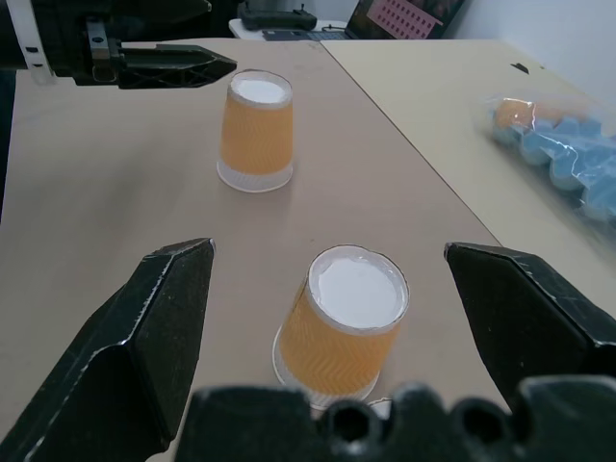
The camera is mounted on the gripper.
The range from the camera to point (186, 244) is 9 cm.
From point (479, 17) to point (368, 95) it is 42 cm.
Measured from the camera, point (479, 17) is 75 cm away.
The camera's distance to point (491, 166) comes out to 44 cm.
